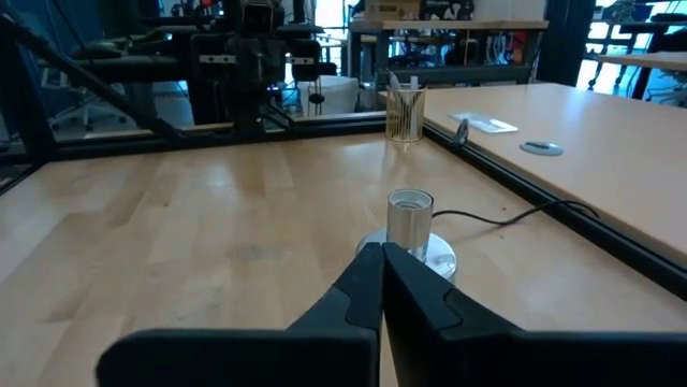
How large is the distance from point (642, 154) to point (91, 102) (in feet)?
14.30

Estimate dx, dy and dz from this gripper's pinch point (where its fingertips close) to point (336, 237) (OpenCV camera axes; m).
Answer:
(-0.023, 0.028, 0.291)

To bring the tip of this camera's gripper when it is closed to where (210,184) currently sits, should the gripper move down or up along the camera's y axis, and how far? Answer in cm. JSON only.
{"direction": "up", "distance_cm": 3.6}

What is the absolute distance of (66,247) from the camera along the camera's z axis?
0.38m

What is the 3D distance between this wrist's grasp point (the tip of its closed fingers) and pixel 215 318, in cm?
23.4

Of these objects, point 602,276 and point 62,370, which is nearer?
point 62,370

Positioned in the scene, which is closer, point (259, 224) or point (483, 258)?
point (483, 258)

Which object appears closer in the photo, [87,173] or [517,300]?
[517,300]

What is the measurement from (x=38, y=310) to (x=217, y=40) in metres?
0.37

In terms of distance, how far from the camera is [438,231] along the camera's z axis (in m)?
0.41

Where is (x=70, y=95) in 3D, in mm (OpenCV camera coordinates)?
(-2748, -1000, 3432)

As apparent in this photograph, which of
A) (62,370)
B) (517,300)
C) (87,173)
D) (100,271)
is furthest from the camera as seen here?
(87,173)

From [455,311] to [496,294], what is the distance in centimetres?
28.4

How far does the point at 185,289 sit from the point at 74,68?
0.50m

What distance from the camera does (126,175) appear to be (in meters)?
0.56

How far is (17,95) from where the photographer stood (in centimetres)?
57.2

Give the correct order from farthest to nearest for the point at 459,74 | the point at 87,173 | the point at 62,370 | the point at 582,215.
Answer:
the point at 459,74, the point at 87,173, the point at 582,215, the point at 62,370

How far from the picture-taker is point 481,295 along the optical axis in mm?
314

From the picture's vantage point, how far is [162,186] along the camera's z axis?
523mm

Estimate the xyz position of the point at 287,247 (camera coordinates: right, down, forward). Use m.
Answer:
(-0.066, 0.056, 0.381)

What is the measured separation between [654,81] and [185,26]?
10.390ft

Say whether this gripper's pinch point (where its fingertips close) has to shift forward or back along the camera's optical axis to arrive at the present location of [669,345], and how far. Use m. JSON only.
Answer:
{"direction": "back", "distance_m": 0.074}

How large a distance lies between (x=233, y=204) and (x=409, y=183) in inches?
10.06

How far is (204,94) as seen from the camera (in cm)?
103.4

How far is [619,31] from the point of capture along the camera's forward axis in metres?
2.98

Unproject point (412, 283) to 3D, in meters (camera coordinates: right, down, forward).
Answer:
(0.014, 0.019, 0.077)

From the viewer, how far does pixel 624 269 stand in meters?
0.34
